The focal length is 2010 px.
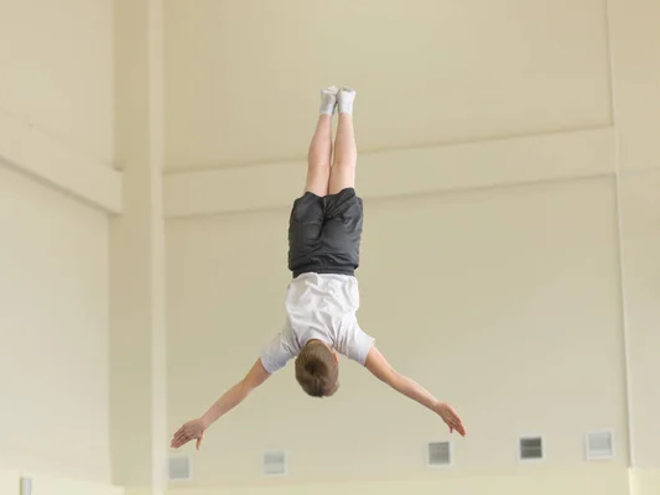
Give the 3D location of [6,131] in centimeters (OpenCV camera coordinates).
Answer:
(-227, -81, 1415)

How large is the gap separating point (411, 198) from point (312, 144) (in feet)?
17.2

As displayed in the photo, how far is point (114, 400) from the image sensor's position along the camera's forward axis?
643 inches

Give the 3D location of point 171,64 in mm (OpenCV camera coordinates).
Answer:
(-1363, -1570, 17319)

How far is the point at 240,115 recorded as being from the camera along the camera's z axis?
55.4 ft

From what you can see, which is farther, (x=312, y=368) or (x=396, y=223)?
(x=396, y=223)

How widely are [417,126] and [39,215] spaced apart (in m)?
3.19

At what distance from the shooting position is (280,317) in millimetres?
16133

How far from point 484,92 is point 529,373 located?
7.71 feet

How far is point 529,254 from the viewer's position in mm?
15420

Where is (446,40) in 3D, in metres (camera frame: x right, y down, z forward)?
(0.94, -1.67, 16.20)

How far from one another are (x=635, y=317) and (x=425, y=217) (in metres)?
1.93

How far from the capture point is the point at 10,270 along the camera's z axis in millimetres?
14335

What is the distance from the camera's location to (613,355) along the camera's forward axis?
15.0 metres

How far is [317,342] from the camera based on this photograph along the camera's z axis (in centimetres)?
950

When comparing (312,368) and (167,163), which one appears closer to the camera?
(312,368)

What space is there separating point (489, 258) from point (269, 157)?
2.25 m

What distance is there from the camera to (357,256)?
10.4 meters

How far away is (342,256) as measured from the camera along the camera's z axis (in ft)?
33.0

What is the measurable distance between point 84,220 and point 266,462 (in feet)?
7.95

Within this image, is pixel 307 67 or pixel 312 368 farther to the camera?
pixel 307 67
